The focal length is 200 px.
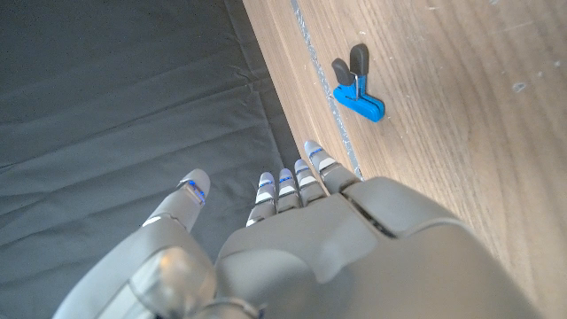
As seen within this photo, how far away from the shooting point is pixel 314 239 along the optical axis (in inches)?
2.37

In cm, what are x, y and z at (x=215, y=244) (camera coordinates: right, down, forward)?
(-17.7, 20.6, 55.6)

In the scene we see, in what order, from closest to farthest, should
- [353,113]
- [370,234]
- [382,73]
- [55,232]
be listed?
[370,234], [382,73], [353,113], [55,232]

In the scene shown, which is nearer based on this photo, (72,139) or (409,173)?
(409,173)

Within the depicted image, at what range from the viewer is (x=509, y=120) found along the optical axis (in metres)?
0.12

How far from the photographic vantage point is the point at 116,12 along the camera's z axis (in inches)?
20.85

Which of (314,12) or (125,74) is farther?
(125,74)

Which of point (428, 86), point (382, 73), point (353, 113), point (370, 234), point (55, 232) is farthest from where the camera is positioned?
point (55, 232)

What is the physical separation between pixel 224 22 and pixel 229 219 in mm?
507

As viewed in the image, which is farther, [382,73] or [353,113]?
[353,113]

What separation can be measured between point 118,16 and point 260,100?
42.6 cm

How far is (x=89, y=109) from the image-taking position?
523 mm

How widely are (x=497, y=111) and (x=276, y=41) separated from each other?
0.39m

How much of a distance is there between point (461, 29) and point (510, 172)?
87mm

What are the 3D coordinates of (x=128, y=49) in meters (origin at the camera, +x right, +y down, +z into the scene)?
(-0.406, -0.284, 0.533)

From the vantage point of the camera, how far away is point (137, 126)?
0.54m

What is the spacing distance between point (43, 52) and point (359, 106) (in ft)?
2.55

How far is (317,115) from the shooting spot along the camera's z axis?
359 millimetres

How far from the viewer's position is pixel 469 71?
0.13m

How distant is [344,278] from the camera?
51 millimetres

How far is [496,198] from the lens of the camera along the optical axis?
136 mm

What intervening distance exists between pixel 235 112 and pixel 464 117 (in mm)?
493

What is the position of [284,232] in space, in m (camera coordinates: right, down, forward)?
(0.002, 0.020, 0.065)
